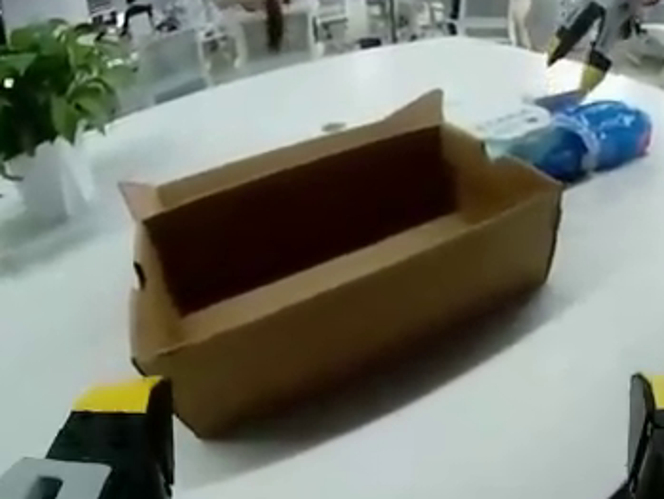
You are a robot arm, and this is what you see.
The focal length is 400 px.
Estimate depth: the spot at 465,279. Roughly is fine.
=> around 24 centimeters
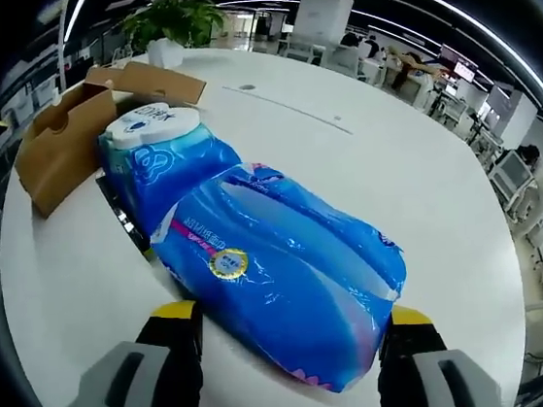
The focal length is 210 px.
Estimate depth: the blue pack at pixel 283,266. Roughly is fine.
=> around 9 centimeters
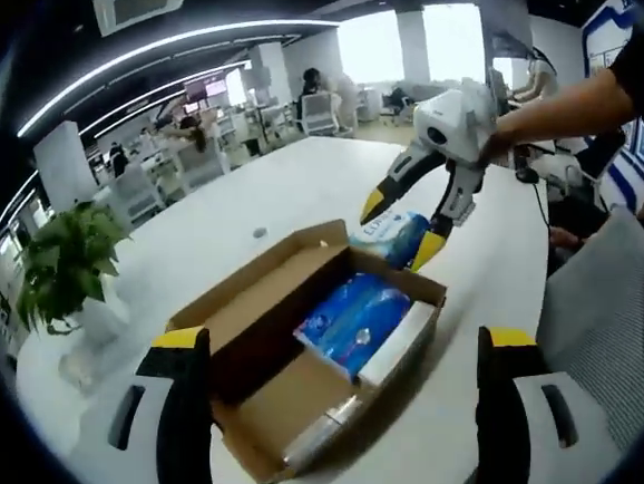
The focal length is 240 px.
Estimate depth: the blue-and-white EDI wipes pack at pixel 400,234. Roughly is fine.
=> around 37 centimeters
